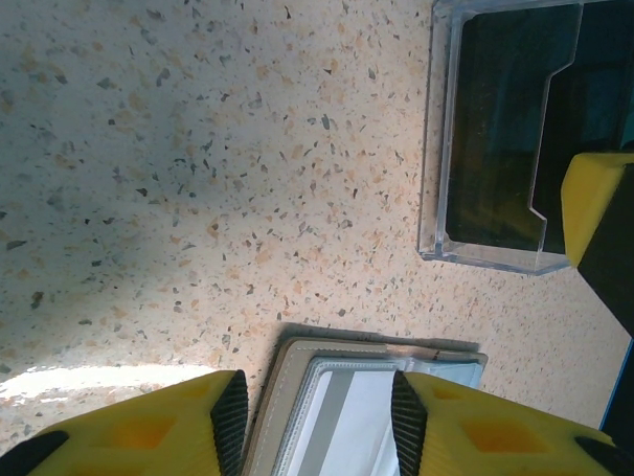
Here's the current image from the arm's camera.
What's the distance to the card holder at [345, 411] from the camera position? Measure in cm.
16.4 cm
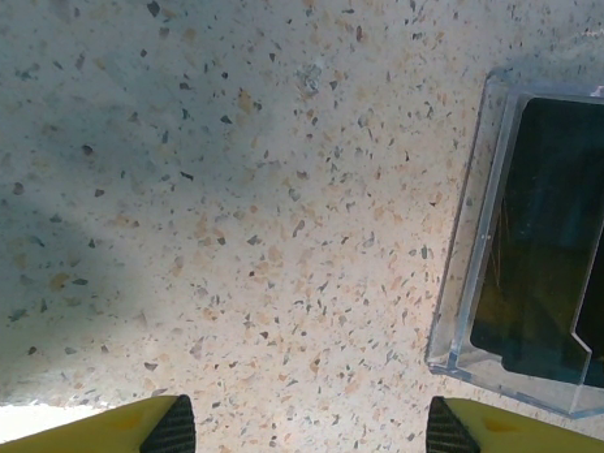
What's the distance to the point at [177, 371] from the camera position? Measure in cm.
12.0 cm
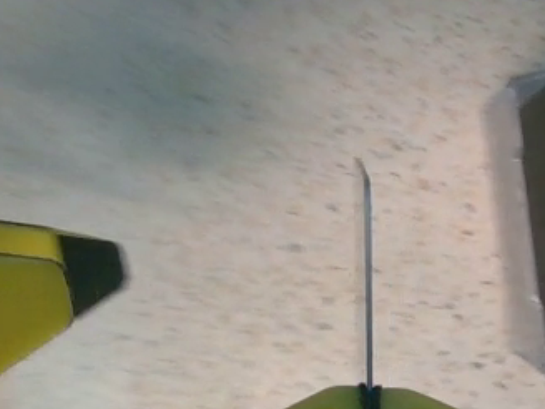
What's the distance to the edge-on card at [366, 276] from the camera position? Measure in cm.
28.8 cm
